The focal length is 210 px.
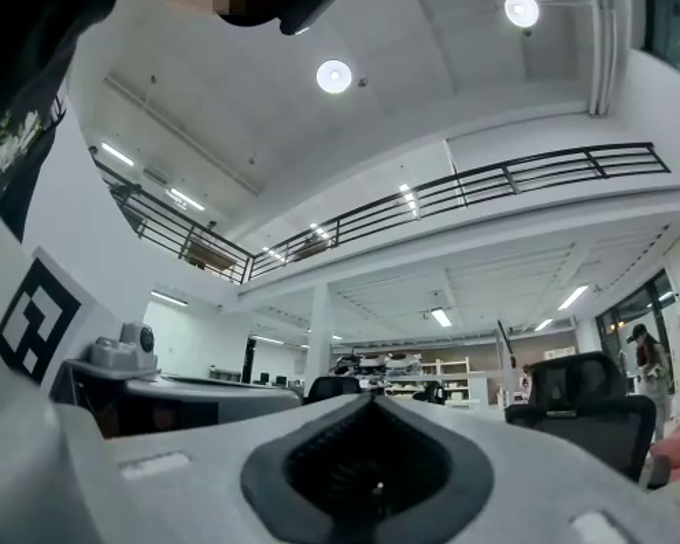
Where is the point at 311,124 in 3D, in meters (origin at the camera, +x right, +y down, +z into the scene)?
(-0.754, -3.553, 4.516)

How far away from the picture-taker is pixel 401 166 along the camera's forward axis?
5.024 meters

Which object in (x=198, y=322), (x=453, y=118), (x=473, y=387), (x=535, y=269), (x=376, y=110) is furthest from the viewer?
(x=473, y=387)

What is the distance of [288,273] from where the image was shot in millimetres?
3516

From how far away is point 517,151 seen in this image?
7.621 feet

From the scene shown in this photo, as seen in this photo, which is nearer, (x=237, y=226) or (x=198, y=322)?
(x=198, y=322)

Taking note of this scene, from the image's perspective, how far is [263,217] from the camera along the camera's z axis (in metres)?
5.698

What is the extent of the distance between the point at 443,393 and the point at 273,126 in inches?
242.96

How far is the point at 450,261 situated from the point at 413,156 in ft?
12.456

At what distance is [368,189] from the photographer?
5781mm

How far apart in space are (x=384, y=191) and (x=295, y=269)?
3.803 metres

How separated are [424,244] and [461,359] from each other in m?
5.991

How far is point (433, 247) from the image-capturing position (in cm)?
220.4

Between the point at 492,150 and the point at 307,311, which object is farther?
the point at 307,311

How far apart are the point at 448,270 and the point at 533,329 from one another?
5.025m

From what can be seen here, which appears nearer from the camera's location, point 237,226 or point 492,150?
point 492,150

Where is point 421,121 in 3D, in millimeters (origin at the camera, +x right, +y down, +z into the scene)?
(1515, -3051, 3480)

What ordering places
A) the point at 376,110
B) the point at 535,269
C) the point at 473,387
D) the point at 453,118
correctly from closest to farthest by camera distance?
the point at 535,269, the point at 453,118, the point at 376,110, the point at 473,387

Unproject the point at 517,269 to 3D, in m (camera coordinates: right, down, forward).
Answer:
(2.743, -0.098, 2.545)

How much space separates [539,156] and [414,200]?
197.5 cm

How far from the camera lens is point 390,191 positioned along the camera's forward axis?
18.677ft

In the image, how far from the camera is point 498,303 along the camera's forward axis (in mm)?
3594

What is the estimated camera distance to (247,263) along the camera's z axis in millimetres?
4999
